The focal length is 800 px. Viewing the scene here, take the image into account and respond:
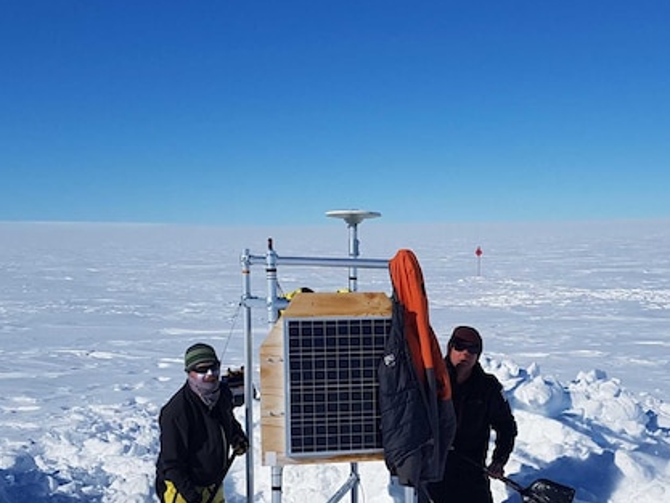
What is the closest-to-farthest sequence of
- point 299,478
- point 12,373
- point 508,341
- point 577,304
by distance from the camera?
point 299,478 < point 12,373 < point 508,341 < point 577,304

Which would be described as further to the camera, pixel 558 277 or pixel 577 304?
pixel 558 277

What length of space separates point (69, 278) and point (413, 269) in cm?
2906

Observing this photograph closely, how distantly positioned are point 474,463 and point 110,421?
471cm

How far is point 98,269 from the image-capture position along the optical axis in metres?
37.2

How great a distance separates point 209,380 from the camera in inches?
186

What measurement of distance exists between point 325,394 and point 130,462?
3194mm

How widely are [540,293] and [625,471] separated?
17.5 m

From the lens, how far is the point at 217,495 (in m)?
4.97

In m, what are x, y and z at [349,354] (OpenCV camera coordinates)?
(0.08, 0.56, 4.29)

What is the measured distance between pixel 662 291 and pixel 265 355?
19.7 meters

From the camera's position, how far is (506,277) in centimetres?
2849

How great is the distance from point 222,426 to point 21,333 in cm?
1231

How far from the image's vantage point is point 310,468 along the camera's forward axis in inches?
250

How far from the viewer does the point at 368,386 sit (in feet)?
14.1

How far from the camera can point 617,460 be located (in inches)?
213

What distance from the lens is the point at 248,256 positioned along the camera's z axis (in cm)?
467

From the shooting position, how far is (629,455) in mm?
5456

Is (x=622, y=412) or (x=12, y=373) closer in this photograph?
(x=622, y=412)

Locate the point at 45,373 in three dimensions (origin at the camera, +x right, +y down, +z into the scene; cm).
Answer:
(-408, 175, 1156)

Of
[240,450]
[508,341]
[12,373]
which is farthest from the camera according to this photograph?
[508,341]

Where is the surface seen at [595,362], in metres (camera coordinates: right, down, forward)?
(3.81, 1.63, 11.48)

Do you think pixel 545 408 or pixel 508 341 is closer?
pixel 545 408
